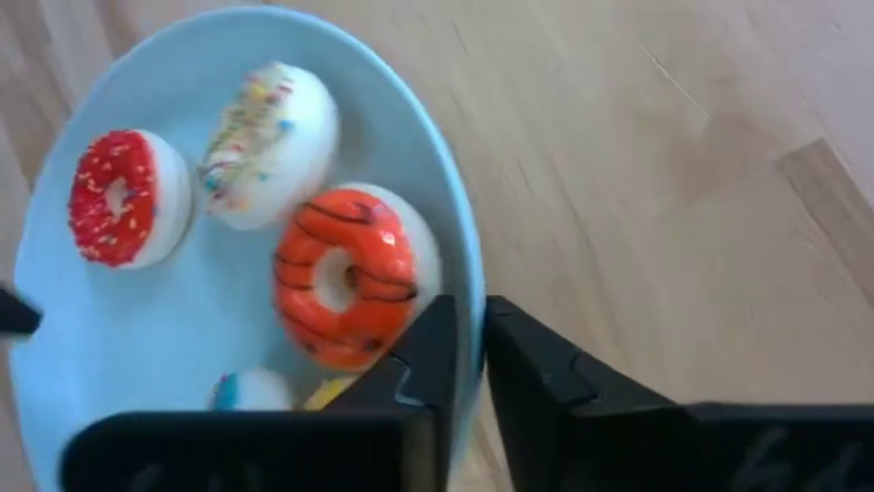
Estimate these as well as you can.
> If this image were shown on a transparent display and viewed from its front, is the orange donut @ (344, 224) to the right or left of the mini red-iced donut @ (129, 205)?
Right
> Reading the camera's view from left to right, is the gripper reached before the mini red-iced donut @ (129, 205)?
No
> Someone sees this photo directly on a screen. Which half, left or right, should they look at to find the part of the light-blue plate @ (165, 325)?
Left
